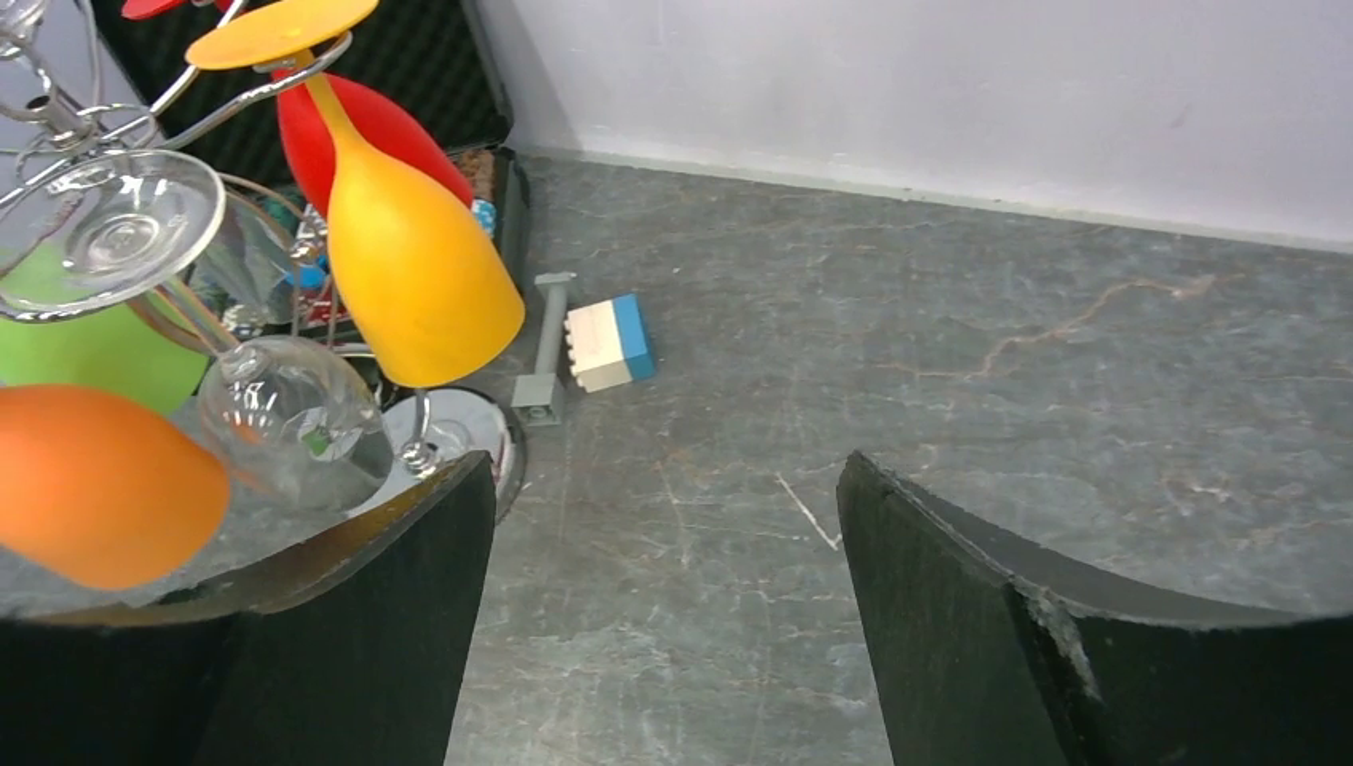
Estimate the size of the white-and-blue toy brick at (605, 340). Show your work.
Real size ≈ 6.9 cm
Opposite edges: (596, 304), (617, 384)
Size in pixels = √((617 − 596)² + (384 − 304)²) = 83 px
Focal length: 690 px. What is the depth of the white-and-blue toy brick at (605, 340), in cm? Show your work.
Depth = focal length × real size / size in pixels = 690 × 6.9 / 83 = 57.4 cm
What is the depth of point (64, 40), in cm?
68.2
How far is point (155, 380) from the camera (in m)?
0.37
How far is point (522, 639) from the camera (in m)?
0.46
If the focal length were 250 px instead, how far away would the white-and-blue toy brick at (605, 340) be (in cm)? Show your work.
Depth = focal length × real size / size in pixels = 250 × 6.9 / 83 = 20.8 cm
